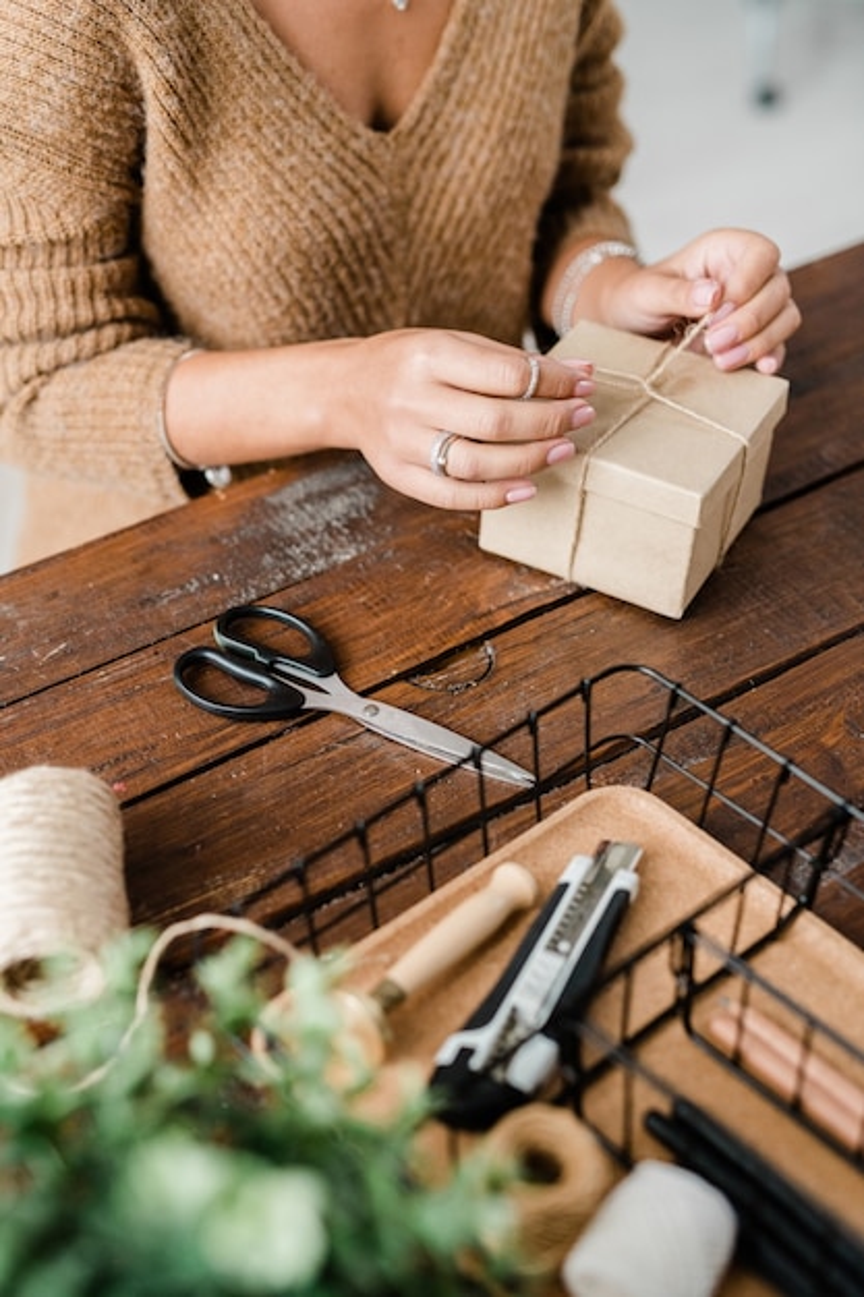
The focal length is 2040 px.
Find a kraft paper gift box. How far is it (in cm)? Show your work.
Location: (647, 473)
Edges: (566, 579), (742, 369)
Apparent size = √((742 − 566)² + (579 − 369)²) = 274 px
Physical size ≈ 12.1 cm
Distance = focal length × physical size ÷ apparent size = 2040 × 12.1 ÷ 274 = 90.1 cm
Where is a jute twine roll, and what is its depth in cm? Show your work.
Location: (552, 1177)
Edges: (541, 1103), (558, 1266)
Apparent size = √((558 − 541)² + (1266 − 1103)²) = 164 px
Physical size ≈ 5.4 cm
Distance = focal length × physical size ÷ apparent size = 2040 × 5.4 ÷ 164 = 67.2 cm
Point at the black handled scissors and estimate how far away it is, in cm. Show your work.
Location: (315, 690)
Edges: (191, 649), (531, 777)
Apparent size = √((531 − 191)² + (777 − 649)²) = 363 px
Physical size ≈ 15.6 cm
Distance = focal length × physical size ÷ apparent size = 2040 × 15.6 ÷ 363 = 87.7 cm
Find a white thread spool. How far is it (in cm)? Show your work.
Location: (655, 1237)
Edges: (562, 1277), (730, 1204)
Apparent size = √((730 − 562)² + (1277 − 1204)²) = 183 px
Physical size ≈ 5.8 cm
Distance = focal length × physical size ÷ apparent size = 2040 × 5.8 ÷ 183 = 64.7 cm
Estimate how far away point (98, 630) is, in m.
0.92
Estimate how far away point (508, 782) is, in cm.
83.5
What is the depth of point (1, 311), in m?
1.03
